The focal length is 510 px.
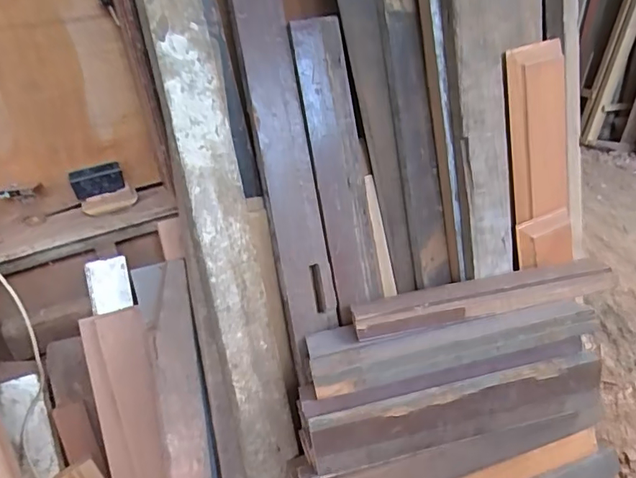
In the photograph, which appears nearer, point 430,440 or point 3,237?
point 430,440

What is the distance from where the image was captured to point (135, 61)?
117.6 centimetres

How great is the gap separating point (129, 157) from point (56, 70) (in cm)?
27.2

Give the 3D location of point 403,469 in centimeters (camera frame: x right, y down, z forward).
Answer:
(18.6, 50.2, 110.8)

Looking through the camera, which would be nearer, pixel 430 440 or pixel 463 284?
pixel 430 440

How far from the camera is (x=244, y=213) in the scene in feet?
4.243

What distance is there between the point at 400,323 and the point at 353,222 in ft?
1.096

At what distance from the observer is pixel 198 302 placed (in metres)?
1.275

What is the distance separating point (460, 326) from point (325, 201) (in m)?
0.496

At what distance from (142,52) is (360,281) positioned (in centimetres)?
78.5

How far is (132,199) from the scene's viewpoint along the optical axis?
1.367 meters

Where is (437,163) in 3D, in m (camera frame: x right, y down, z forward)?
(0.336, -0.214, 1.433)

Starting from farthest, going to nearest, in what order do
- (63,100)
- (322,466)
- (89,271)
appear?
(89,271), (63,100), (322,466)

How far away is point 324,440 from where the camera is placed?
1.064 meters

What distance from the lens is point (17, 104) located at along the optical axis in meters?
1.214

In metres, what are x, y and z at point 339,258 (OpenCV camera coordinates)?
(0.061, 0.055, 1.407)

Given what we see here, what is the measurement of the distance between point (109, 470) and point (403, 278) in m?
1.002

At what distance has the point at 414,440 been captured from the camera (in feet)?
3.603

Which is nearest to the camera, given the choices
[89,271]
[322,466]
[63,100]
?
[322,466]

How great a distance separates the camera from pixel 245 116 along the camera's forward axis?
49.97 inches

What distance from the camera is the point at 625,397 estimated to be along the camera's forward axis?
5.102 feet

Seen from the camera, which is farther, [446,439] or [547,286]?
[547,286]

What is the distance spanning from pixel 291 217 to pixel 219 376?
0.457 metres
